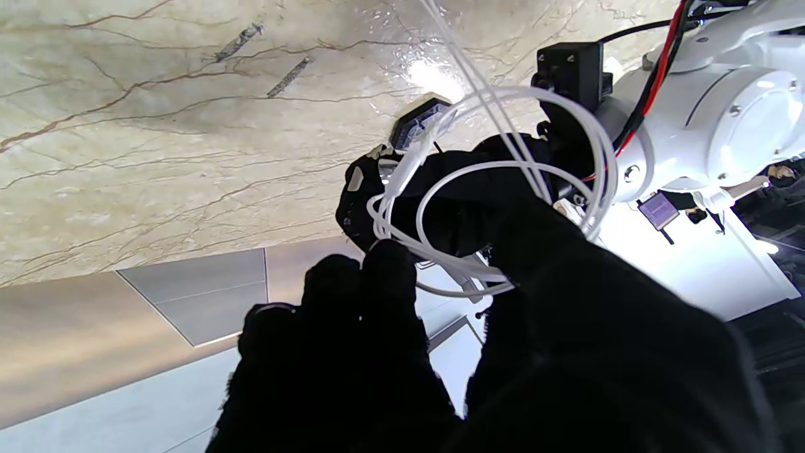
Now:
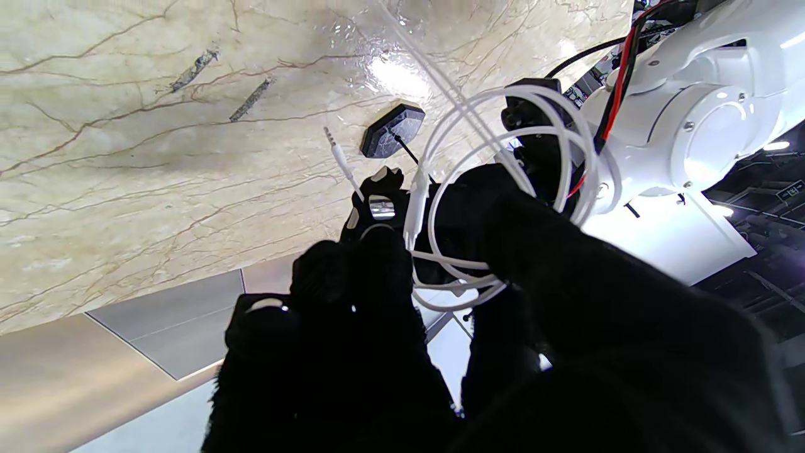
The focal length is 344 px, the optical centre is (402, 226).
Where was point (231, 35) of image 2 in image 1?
[275, 10]
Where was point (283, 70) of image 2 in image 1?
[322, 51]
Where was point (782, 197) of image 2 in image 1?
out of view
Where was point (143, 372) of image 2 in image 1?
[163, 334]
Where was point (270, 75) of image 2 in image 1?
[308, 54]
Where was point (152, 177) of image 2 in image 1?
[190, 144]
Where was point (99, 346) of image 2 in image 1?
[126, 305]
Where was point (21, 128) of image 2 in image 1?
[78, 81]
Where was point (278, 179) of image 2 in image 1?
[308, 161]
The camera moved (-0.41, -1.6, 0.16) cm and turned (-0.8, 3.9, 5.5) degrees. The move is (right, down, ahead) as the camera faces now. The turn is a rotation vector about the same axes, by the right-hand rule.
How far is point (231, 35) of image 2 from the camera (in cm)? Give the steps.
Match in image 1: (275, 10)
Lens distortion: small
Corrected for the turn = (275, 10) rotated by (0.8, -3.9, -5.5) degrees = (225, 11)
Parallax in y = 11 - 35 = -24 px
Pixels from centre = 11 - 226 = -215 px
Depth = (focal length * move down - pixels from centre * move ahead) / parallax = (344 * (-1.6) - (-215) * 0.16) / (-24) = (-550.4 - (-34.4)) / (-24) = -516 / (-24) = 21.5 cm
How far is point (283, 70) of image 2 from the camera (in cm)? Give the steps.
Match in image 1: (322, 51)
Lens distortion: small
Corrected for the turn = (322, 51) rotated by (0.8, -3.9, -5.5) degrees = (279, 51)
Parallax in y = 51 - 70 = -19 px
Pixels from centre = 51 - 226 = -175 px
Depth = (focal length * move down - pixels from centre * move ahead) / parallax = (344 * (-1.6) - (-175) * 0.16) / (-19) = (-550.4 - (-28)) / (-19) = -522.4 / (-19) = 27.5 cm
